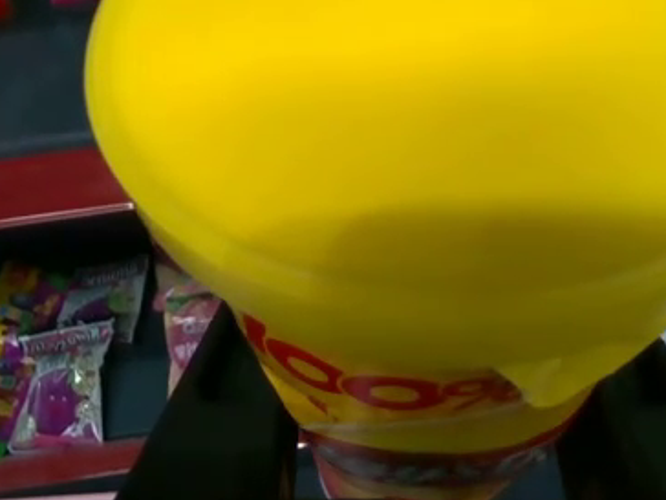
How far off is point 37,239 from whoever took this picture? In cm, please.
~84.6 cm
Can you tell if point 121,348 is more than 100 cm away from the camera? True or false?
false
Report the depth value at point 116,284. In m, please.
~0.784 m
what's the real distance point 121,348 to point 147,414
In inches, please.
~3.7 in
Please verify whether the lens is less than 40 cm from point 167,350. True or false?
false
